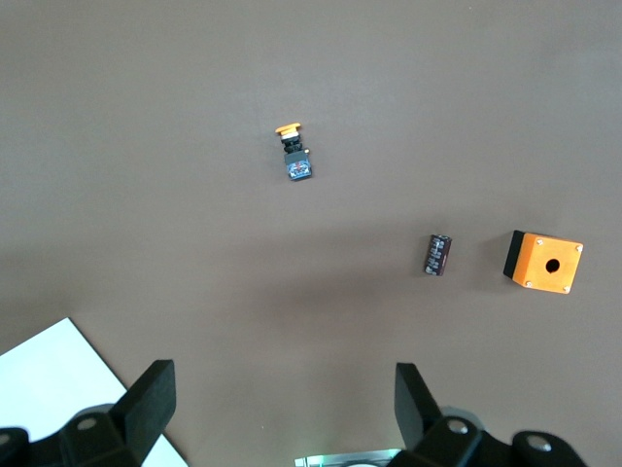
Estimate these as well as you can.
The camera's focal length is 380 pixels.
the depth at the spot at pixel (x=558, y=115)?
About 56.2 cm.
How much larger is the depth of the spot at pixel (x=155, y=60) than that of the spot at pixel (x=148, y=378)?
About 42.6 cm.
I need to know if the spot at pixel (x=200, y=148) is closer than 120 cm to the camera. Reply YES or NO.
YES.
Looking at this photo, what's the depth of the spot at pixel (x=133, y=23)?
About 54.8 cm.
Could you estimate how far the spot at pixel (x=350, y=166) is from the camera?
About 58.3 cm.
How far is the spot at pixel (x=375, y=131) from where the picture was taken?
About 57.2 cm.
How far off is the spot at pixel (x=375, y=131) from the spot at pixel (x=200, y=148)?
About 27.1 cm.
